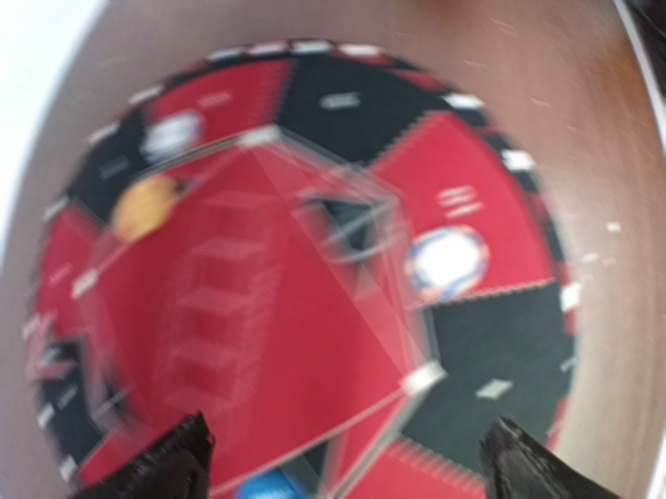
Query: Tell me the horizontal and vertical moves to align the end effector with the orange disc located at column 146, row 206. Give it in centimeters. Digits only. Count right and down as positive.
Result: -16.5, -2.2
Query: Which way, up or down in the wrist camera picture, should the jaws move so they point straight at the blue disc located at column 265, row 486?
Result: down
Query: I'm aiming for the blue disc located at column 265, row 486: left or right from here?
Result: left
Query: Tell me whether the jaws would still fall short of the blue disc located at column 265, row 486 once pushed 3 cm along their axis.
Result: Yes.
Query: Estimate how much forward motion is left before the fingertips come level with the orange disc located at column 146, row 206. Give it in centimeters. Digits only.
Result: 18.7
